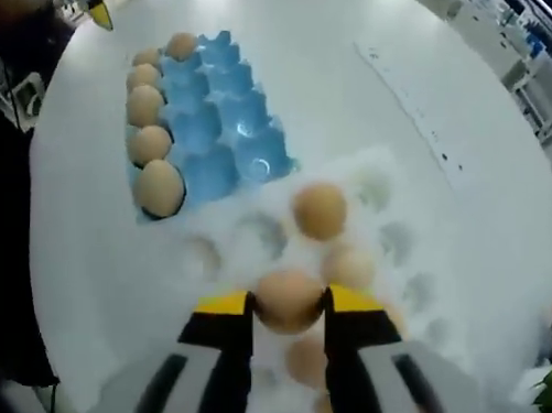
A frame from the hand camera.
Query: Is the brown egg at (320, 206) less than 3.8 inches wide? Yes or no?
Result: yes
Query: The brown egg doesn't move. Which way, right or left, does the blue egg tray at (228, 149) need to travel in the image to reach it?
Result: right
